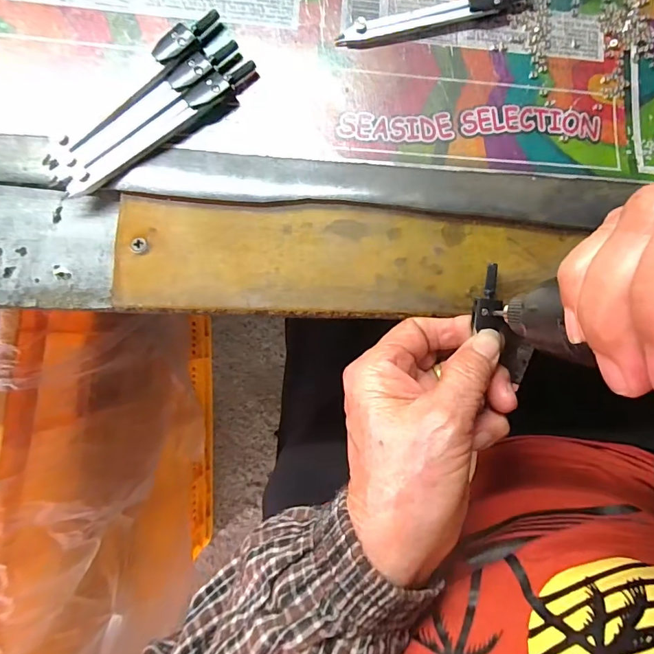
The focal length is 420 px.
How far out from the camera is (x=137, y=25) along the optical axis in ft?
0.763

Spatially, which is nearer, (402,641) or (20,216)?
(402,641)

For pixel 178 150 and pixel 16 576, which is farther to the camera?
pixel 16 576

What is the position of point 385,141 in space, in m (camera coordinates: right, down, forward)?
(0.034, -0.103, 0.219)

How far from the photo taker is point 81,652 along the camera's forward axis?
44.5 centimetres

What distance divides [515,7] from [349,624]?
1.044 feet

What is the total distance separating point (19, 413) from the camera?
38.0cm

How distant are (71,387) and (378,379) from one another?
1.181ft

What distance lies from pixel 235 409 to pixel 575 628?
763 millimetres

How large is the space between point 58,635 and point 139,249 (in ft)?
1.264

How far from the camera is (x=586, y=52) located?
8.38 inches

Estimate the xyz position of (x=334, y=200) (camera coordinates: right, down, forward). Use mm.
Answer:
(6, -68, 219)

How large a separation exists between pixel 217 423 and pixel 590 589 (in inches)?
30.55

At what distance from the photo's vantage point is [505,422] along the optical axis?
0.658ft

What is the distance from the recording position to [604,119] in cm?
21.0

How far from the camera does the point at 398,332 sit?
21.1 centimetres

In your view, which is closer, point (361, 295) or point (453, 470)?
point (453, 470)

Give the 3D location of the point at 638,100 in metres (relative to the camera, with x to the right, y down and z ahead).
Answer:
(0.183, -0.133, 0.210)

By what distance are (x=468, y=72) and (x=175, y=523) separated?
0.657 meters

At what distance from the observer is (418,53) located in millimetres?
221

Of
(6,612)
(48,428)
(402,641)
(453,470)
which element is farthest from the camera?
(48,428)

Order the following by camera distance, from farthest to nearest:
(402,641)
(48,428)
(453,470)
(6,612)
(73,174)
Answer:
(48,428) > (6,612) > (73,174) > (402,641) > (453,470)

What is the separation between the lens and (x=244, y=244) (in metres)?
0.225
